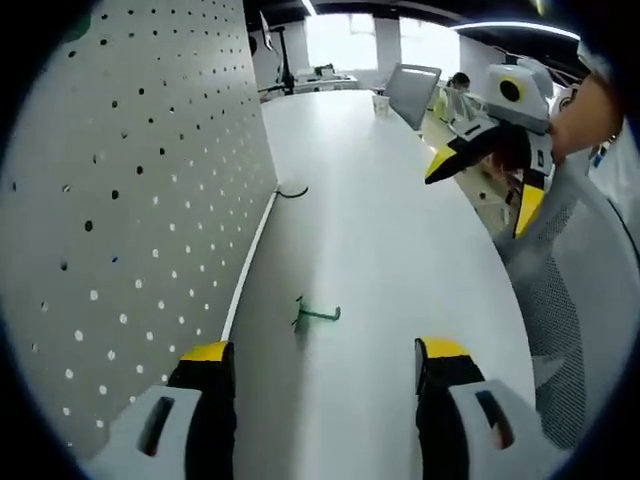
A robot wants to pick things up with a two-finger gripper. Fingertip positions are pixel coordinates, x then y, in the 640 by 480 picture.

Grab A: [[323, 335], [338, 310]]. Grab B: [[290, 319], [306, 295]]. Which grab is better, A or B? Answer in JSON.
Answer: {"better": "B", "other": "slips"}

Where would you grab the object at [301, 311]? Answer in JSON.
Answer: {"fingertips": [[295, 295], [326, 329]]}

